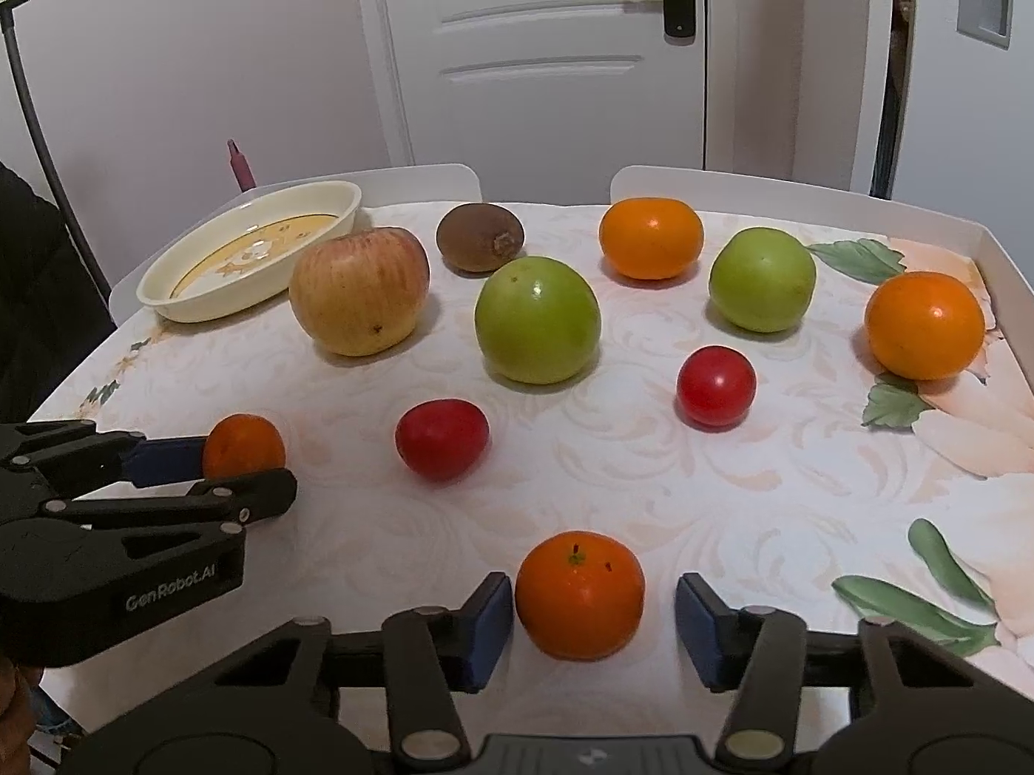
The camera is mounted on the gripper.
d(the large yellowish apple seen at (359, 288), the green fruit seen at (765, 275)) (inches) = 7.4
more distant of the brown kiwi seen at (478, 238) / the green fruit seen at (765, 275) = brown kiwi
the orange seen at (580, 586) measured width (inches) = 1.4
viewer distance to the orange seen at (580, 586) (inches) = 5.6
